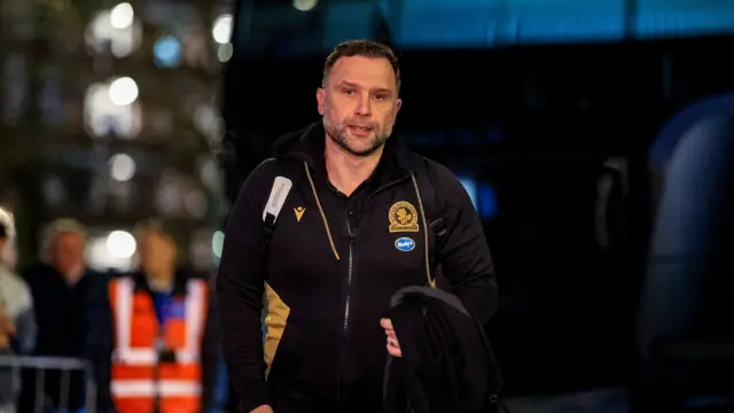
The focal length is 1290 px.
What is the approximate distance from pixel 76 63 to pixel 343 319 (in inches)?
1022

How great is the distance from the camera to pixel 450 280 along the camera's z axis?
375cm

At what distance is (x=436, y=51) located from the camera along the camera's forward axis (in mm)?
4973

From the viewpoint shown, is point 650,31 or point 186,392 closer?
point 650,31

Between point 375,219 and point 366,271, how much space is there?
150mm

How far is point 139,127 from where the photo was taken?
40.0 metres

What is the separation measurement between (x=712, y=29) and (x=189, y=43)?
3481 centimetres

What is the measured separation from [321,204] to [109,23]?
115 feet

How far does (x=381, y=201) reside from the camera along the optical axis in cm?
369

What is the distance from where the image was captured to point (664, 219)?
15.2 ft

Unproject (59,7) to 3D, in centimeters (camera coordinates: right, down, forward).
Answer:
(-486, -314, 2033)

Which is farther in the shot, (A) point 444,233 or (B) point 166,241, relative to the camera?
(B) point 166,241

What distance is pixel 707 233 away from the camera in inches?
181

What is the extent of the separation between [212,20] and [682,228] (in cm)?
2525

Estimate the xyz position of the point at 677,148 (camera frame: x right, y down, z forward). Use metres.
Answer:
(1.12, -0.21, 4.67)

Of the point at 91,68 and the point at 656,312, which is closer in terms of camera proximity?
the point at 656,312

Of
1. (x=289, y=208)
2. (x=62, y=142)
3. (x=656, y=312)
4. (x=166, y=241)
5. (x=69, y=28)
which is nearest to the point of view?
(x=289, y=208)

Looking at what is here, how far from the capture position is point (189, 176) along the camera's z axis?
27.5 meters

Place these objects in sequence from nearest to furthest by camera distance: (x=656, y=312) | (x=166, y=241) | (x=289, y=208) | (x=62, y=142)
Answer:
(x=289, y=208) < (x=656, y=312) < (x=166, y=241) < (x=62, y=142)

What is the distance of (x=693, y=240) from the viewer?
459 cm

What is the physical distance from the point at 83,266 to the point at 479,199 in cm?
499

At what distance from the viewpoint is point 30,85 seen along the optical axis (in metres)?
24.0

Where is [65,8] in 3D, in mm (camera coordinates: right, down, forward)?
(-4753, -3123, 20328)
